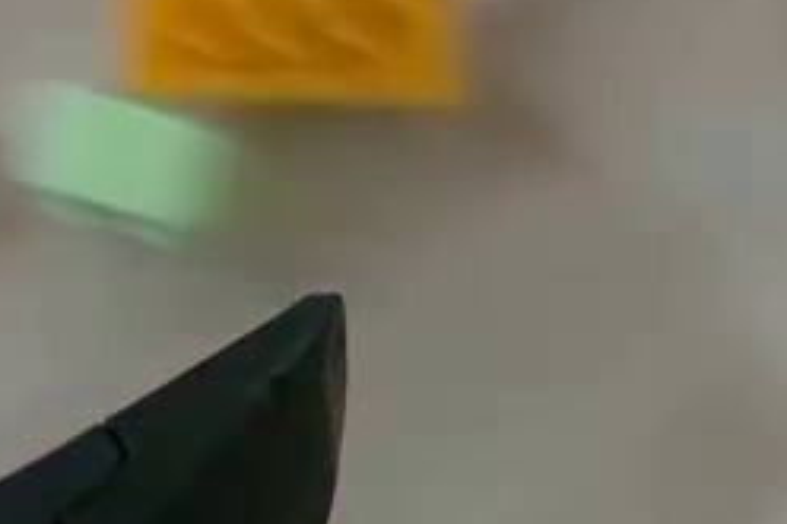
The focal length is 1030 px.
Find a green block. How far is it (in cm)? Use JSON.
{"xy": [112, 157], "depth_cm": 19.0}
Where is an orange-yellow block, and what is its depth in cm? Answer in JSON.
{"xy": [268, 17], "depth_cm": 20.4}
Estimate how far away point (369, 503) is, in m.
0.22
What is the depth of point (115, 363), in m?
0.22
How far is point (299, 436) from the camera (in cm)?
8.8
